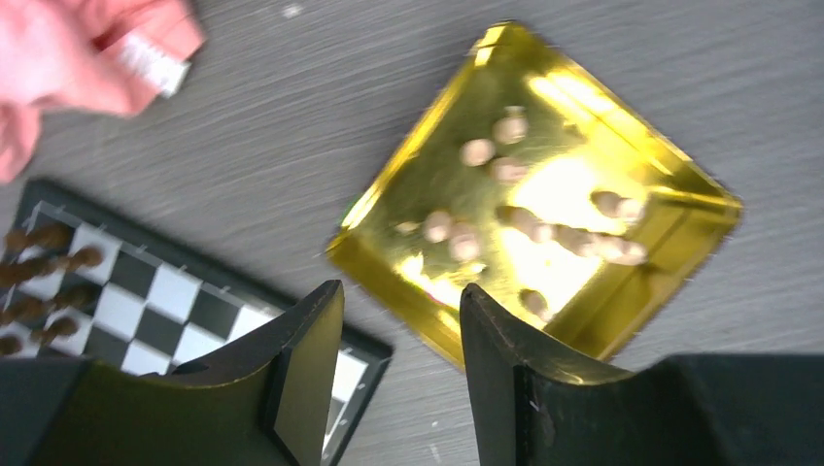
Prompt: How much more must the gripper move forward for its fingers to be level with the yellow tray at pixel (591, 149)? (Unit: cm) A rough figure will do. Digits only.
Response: 13

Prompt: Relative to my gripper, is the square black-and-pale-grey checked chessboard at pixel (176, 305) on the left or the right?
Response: left

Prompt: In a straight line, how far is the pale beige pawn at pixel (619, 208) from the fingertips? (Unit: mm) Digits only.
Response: 159

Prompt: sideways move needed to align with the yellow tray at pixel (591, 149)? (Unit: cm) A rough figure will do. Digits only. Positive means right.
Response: 12

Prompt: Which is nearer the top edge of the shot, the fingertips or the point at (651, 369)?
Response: the fingertips

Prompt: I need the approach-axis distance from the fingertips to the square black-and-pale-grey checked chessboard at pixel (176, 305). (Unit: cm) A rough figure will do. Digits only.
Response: 7

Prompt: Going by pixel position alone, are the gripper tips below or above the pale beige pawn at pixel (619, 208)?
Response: below

